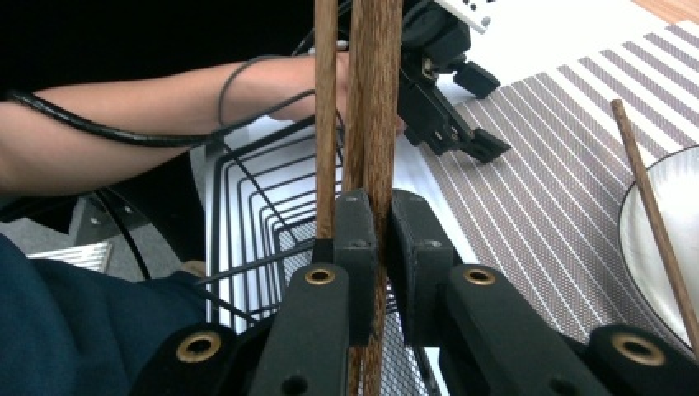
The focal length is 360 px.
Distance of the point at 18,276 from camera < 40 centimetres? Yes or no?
Yes.
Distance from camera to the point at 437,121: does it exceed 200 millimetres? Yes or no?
Yes.
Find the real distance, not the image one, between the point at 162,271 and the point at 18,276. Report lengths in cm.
The distance is about 102.9 centimetres.
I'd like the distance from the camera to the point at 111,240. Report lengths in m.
1.274 metres from the camera.
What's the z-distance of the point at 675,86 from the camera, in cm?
Roughly 31.7 centimetres.
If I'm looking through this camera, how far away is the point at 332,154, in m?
About 0.099 metres from the camera.
